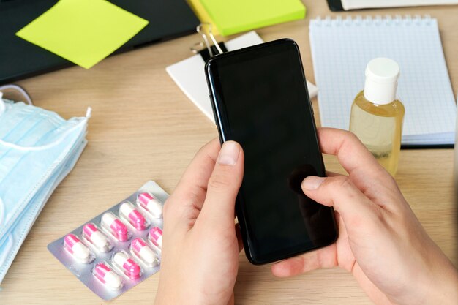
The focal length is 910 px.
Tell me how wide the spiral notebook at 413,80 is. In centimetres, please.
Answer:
14.8
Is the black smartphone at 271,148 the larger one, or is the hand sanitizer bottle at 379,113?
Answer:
black smartphone
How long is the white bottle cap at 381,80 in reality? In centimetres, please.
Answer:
3.3
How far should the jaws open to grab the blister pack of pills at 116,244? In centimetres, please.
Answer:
5.8
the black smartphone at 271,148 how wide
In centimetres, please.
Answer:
6.7
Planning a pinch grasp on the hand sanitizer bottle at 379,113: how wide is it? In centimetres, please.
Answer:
3.9
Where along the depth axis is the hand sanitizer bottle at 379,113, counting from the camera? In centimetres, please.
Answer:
67.3
